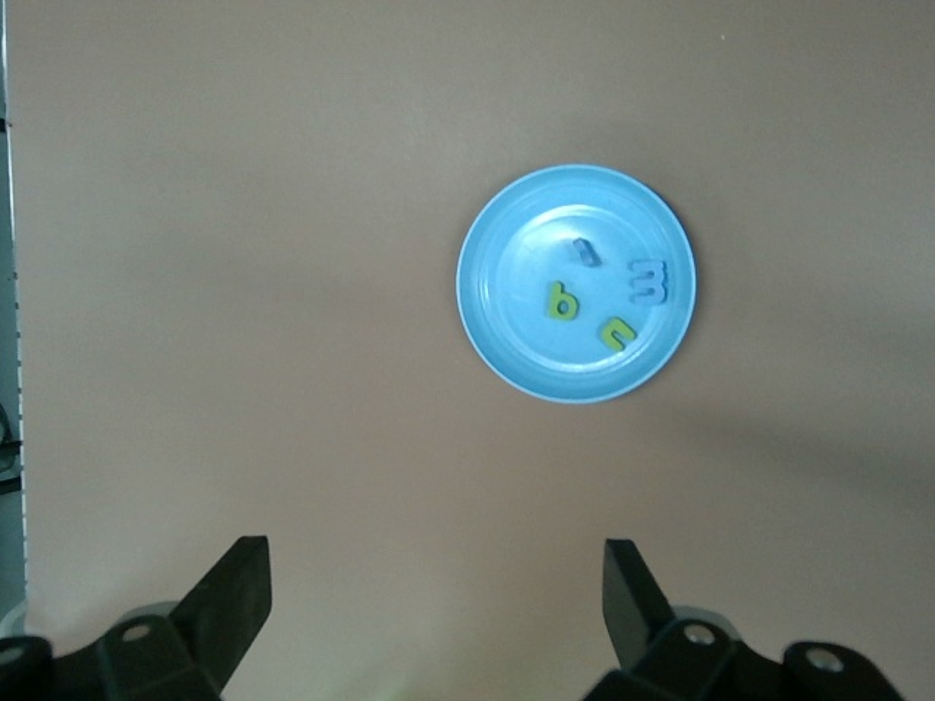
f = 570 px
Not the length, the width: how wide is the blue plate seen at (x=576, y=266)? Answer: 19.8 cm
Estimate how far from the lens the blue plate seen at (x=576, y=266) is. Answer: 48.9 cm
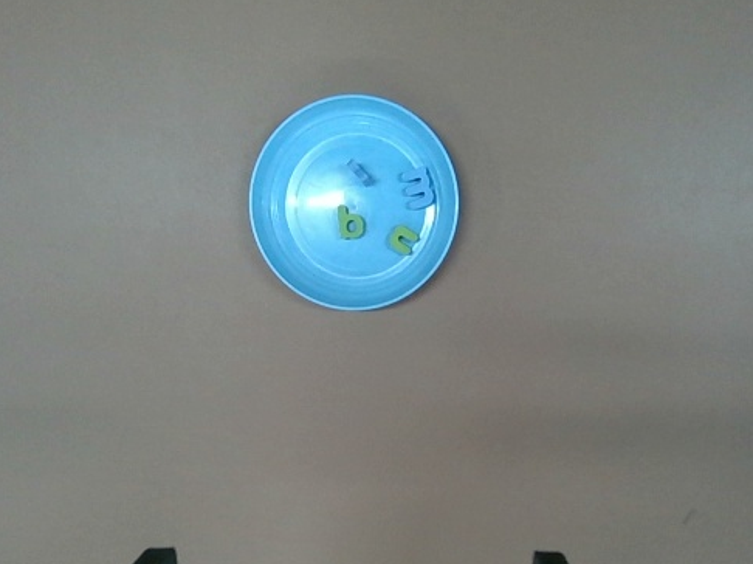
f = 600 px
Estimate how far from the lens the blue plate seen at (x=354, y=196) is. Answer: 58.5 cm
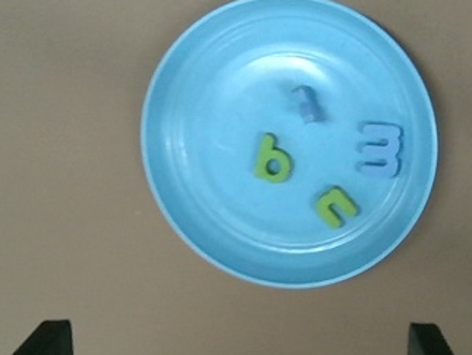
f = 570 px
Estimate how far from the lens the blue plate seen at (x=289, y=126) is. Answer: 39.5 cm
